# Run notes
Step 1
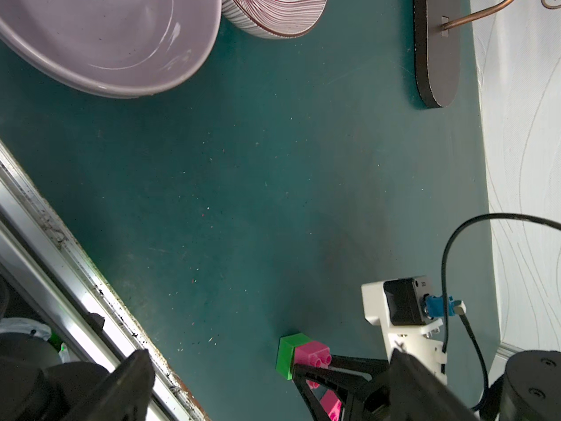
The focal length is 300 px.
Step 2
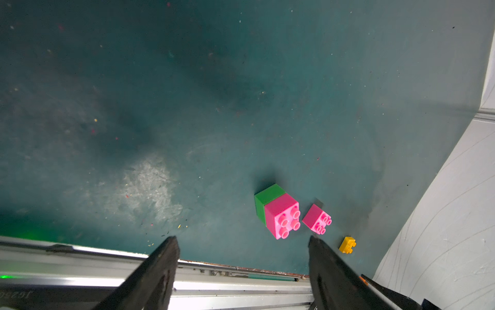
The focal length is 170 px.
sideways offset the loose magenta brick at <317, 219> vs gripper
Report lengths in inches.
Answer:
right 4.2
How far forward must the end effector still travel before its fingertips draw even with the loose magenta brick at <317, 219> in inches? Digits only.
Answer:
4.8
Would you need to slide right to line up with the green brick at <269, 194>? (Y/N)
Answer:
Y
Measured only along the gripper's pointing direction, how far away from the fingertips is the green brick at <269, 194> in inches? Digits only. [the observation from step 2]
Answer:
3.6
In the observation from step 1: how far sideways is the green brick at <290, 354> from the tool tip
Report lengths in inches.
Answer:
right 0.7
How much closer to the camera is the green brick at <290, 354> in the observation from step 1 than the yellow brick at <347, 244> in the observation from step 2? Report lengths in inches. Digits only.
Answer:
3.1
